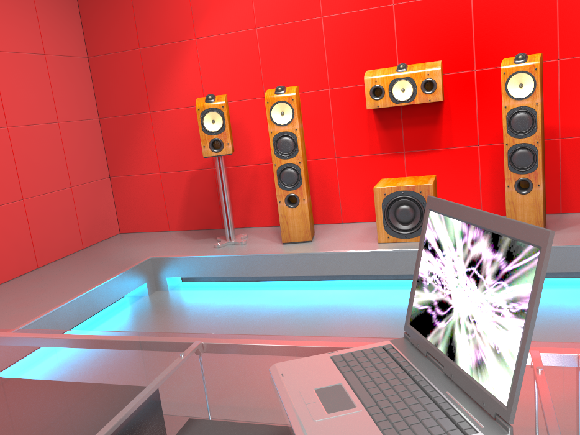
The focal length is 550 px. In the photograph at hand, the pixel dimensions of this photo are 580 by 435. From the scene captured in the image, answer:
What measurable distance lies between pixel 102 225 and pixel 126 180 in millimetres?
436

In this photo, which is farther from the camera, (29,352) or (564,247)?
(564,247)

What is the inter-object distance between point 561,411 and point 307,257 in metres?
2.70

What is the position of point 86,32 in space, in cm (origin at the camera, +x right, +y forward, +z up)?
(-167, 449, 151)

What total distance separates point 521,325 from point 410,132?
3.29 meters

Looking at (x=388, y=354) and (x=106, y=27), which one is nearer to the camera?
(x=388, y=354)

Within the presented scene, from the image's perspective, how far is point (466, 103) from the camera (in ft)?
12.3

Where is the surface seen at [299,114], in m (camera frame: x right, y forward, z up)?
(0.06, 3.66, 0.69)

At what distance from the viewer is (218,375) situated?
1027 millimetres

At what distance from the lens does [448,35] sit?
12.1 ft

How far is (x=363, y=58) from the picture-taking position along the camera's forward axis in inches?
152

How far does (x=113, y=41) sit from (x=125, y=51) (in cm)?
13

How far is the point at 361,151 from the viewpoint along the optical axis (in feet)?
13.2

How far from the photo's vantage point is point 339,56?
3921 millimetres

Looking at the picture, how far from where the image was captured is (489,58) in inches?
143

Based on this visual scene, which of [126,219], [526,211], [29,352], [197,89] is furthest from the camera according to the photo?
[126,219]

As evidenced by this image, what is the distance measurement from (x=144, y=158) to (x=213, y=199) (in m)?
0.70

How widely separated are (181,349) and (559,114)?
10.7ft

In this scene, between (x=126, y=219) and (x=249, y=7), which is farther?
(x=126, y=219)

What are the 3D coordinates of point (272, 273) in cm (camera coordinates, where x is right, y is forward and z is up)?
(-12, 358, -37)

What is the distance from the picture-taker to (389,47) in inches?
150

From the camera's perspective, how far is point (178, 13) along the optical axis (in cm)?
421

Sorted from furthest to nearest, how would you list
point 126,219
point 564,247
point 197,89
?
1. point 126,219
2. point 197,89
3. point 564,247
